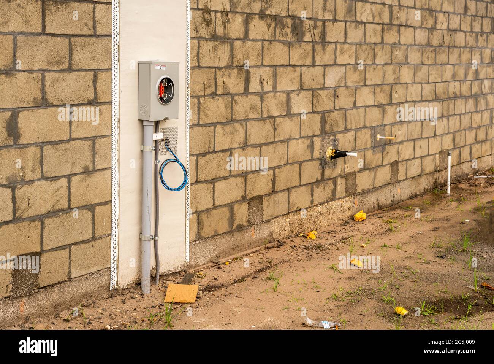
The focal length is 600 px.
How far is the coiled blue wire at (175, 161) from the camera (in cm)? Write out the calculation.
Endpoints: (167, 140), (167, 190)
True size: about 39.1 cm
Size in the image = 190 - 140 = 50 px
Distance from the camera = focal length * true size / size in the image = 600 * 39.1 / 50 = 469.2 cm
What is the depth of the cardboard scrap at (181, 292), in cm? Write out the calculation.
Endpoints: (165, 292), (197, 294)
True size: about 24.0 cm
Size in the image = sqrt((197 - 165)^2 + (294 - 292)^2) = 32 px
Distance from the camera = focal length * true size / size in the image = 600 * 24.0 / 32 = 450.0 cm
